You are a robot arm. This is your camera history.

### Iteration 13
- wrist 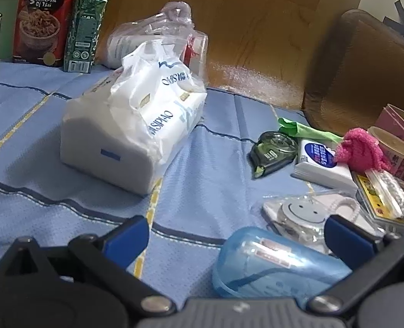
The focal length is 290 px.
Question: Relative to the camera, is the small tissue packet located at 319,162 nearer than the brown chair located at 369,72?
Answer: Yes


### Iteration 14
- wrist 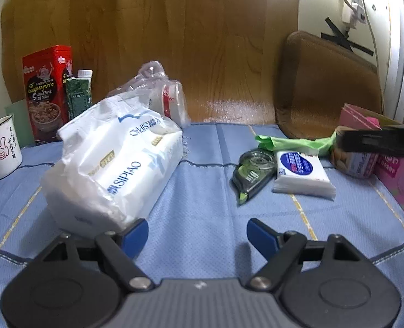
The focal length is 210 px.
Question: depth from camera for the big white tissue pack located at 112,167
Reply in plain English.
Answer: The distance from the camera to the big white tissue pack located at 112,167 is 0.149 metres.

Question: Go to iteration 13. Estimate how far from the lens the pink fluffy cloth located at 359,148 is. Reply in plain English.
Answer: The picture puts the pink fluffy cloth located at 359,148 at a depth of 0.309 metres.


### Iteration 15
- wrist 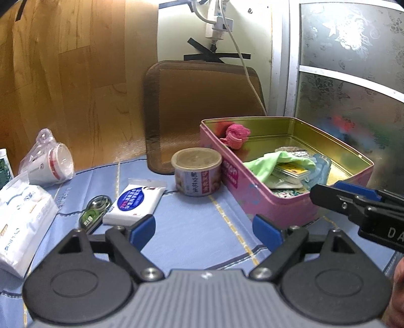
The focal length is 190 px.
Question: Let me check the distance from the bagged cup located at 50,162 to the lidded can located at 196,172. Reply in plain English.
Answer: The distance separating the bagged cup located at 50,162 and the lidded can located at 196,172 is roughly 0.329 metres.

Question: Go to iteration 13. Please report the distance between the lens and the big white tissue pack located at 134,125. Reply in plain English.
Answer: The big white tissue pack located at 134,125 appears at a camera distance of 0.190 metres.

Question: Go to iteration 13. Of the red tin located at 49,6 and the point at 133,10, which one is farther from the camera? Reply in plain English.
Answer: As for the point at 133,10 and the red tin located at 49,6, the farther away is the point at 133,10.

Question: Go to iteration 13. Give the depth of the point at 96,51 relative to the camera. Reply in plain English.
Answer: The distance from the camera to the point at 96,51 is 0.442 metres.

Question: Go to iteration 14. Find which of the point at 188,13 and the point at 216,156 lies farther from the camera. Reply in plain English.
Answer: In terms of distance to the camera, between the point at 188,13 and the point at 216,156 the larger belongs to the point at 188,13.

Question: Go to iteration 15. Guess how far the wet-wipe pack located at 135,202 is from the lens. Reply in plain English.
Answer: Measured from the camera, the wet-wipe pack located at 135,202 is 0.273 metres away.

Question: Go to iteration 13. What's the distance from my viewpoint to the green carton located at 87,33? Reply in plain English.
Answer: Seen from the camera, the green carton located at 87,33 lies at a depth of 0.359 metres.

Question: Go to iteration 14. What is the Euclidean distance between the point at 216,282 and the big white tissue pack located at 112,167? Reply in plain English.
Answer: The actual distance between the point at 216,282 and the big white tissue pack located at 112,167 is close to 0.124 metres.

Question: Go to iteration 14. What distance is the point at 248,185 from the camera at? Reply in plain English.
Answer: The point at 248,185 has a depth from the camera of 0.206 metres.

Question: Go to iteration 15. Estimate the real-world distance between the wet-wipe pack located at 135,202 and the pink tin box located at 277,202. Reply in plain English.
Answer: Going straight from the wet-wipe pack located at 135,202 to the pink tin box located at 277,202 covers 0.204 metres.

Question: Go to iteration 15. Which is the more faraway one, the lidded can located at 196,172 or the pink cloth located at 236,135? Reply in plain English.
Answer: Of the pair the lidded can located at 196,172 and the pink cloth located at 236,135, the one farther out is the pink cloth.

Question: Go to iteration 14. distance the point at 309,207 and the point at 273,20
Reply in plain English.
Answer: The point at 273,20 lies at a distance from the point at 309,207 of about 0.408 metres.

